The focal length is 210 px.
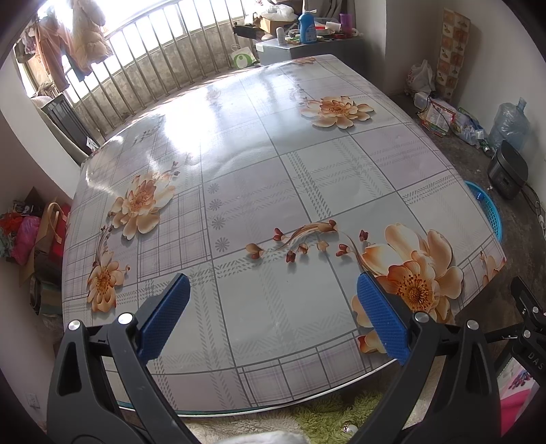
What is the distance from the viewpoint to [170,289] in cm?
8.8

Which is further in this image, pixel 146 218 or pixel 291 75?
pixel 291 75

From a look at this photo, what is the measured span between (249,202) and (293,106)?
0.625 ft

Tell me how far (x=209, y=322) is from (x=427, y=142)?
33.6 cm

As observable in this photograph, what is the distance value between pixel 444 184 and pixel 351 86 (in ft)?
0.829

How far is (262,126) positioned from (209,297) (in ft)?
0.762

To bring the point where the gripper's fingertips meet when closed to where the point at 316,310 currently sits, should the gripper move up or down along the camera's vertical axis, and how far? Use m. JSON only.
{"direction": "down", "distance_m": 0.037}

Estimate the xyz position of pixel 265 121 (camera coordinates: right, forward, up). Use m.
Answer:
(-0.013, 0.287, 0.141)

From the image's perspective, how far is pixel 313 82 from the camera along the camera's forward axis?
34.2 cm

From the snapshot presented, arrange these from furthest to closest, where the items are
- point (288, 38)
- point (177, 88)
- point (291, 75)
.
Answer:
point (177, 88)
point (288, 38)
point (291, 75)

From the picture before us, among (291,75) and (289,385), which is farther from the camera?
(291,75)

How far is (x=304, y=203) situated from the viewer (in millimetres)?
202

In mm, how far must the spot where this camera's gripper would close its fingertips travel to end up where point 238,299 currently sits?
55

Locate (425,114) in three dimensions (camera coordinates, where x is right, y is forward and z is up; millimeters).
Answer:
(913, 910, 619)

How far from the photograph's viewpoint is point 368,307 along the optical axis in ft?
0.307

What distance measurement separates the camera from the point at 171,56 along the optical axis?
146.4 cm

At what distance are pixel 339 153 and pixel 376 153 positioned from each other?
0.047 metres

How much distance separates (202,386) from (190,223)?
164mm

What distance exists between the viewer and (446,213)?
16.5 cm

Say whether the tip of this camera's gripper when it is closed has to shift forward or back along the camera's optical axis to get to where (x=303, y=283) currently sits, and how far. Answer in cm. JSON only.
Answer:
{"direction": "forward", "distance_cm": 3.1}

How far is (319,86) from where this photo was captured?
1.085 ft

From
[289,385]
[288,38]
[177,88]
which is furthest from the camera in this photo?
[177,88]

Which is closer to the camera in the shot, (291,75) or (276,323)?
(276,323)

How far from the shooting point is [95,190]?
0.299m

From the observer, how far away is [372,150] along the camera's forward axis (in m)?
0.226

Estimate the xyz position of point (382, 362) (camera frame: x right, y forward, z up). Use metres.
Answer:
(0.082, 0.116, -0.111)

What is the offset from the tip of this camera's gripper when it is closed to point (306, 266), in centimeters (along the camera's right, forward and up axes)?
(2.7, 3.8, -0.6)
